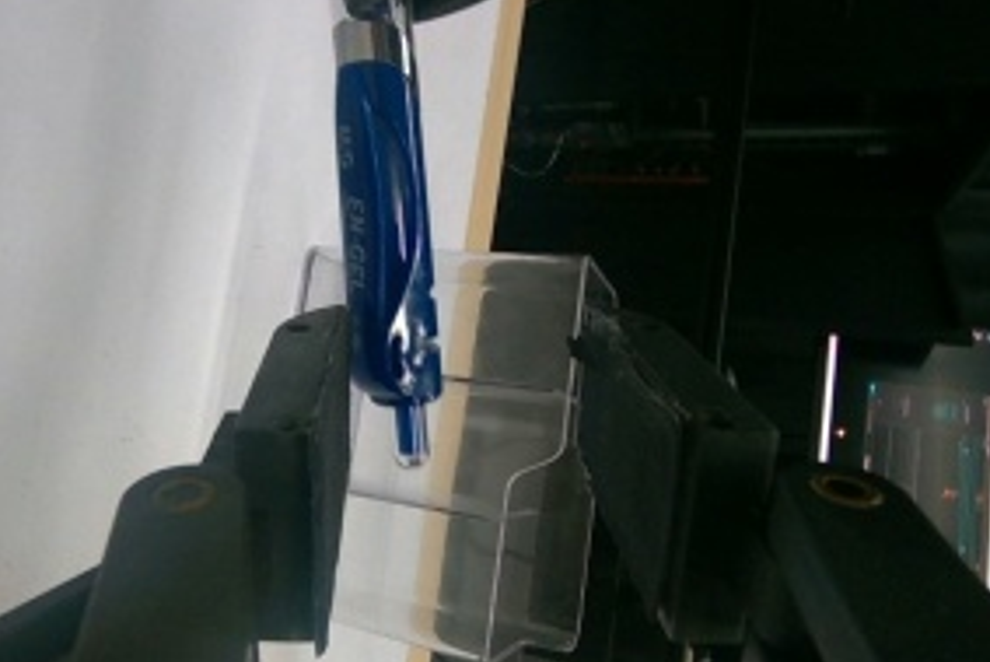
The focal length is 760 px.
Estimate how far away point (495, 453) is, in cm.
23.5
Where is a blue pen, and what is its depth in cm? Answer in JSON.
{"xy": [379, 155], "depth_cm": 10.6}
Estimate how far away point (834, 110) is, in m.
1.870
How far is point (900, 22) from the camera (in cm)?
138.5
